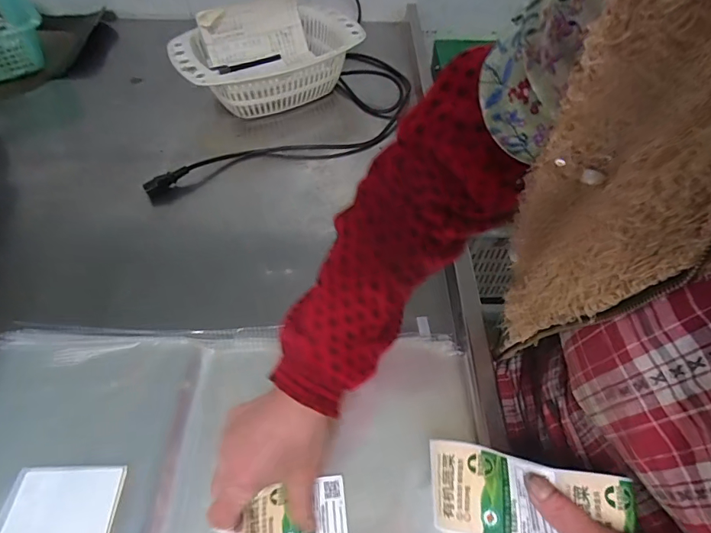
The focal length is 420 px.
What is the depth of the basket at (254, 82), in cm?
75.1
